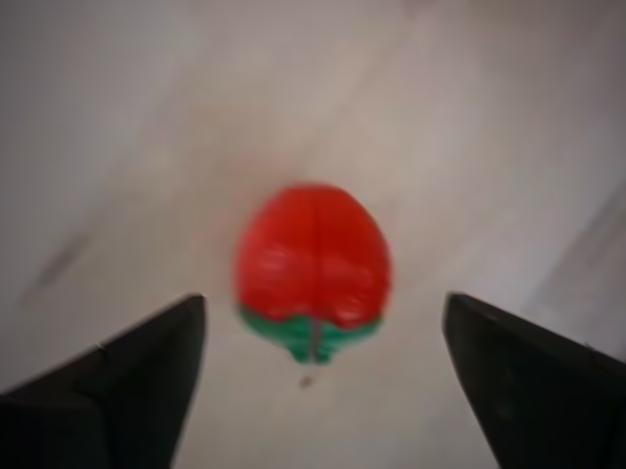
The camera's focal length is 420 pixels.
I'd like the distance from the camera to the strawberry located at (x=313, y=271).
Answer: Approx. 9.8 cm.
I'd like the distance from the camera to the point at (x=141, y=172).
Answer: Approx. 12.0 cm.
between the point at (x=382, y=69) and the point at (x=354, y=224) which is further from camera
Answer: The point at (x=382, y=69).
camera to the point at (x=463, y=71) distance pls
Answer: Approx. 13.7 cm.
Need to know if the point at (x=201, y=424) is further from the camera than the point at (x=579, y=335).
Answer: No.
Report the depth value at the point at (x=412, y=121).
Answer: Approx. 13.6 cm.
